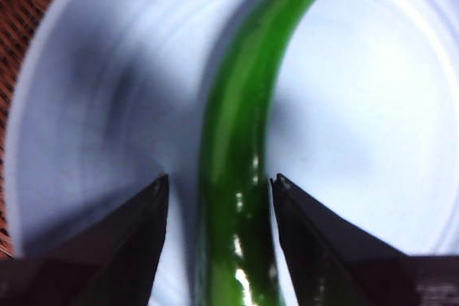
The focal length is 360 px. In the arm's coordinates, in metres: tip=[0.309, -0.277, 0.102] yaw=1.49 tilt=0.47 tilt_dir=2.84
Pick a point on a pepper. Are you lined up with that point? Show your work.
Pepper: pixel (236, 267)
Going straight down, the gripper lands at: (221, 187)
Offset right in the image ≈ 0.003 m
Offset up in the image ≈ -0.026 m
Image right, in the arm's axes = (cos(yaw), sin(yaw)) = (cos(1.49), sin(1.49)) = (0.081, 0.997)
Image up, in the arm's axes = (-sin(yaw), cos(yaw)) = (-0.997, 0.081)
Move = offset right × image right + offset up × image up = 0.003 × (0.081, 0.997) + (-0.026) × (-0.997, 0.081) = (0.026, 0.001) m
New position = tip + move = (0.309, -0.277) + (0.026, 0.001) = (0.335, -0.276) m
Distance to move = √(0.026² + 0.001²) = 0.026 m
Lined up (within 0.02 m)? 0.026 ≥ 0.02, so no
